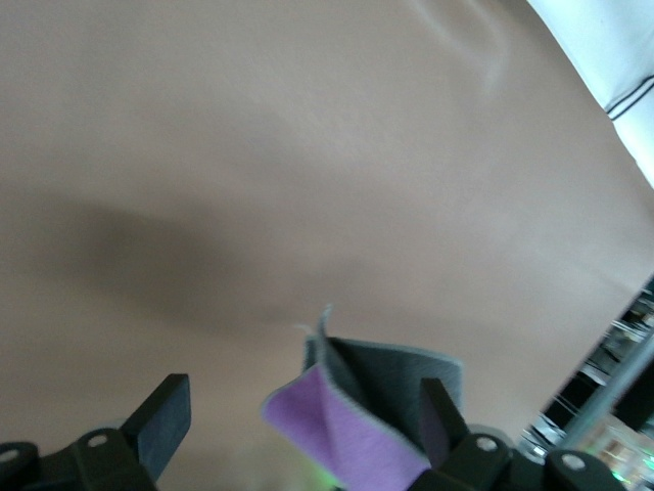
Quick one: depth of the spot at (181,448)? In centimeters, please. 62.5 centimeters.
From the viewpoint of this shot, is the spot at (543,57) under 90 centimeters away? Yep.
depth of the spot at (255,448) relative to the spot at (111,443), how much more
In centimeters, please. 60.4 centimeters.
Looking at this photo, what's the depth of the spot at (626,282)? In centimeters, please. 115.6 centimeters.
Which is at a greater distance from the camera, the spot at (401,142) or the spot at (561,144)? The spot at (561,144).
